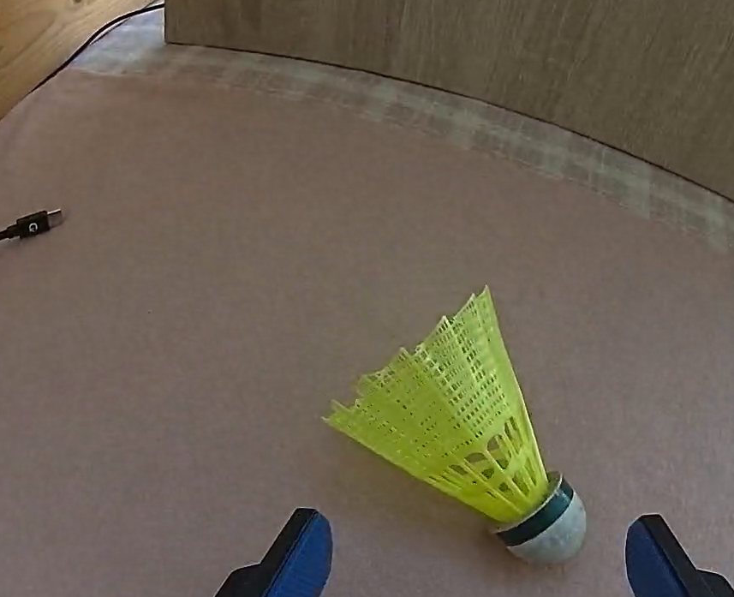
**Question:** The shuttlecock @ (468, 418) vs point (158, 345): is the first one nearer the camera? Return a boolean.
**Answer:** True

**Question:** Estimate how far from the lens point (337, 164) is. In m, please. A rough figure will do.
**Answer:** 0.24

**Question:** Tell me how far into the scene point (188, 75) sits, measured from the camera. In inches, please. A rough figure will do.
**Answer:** 12

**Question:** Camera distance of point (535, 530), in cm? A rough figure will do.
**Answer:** 13

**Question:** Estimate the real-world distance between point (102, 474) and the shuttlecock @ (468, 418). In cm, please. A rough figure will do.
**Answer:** 13

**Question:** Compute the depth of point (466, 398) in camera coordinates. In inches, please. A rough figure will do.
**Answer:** 5

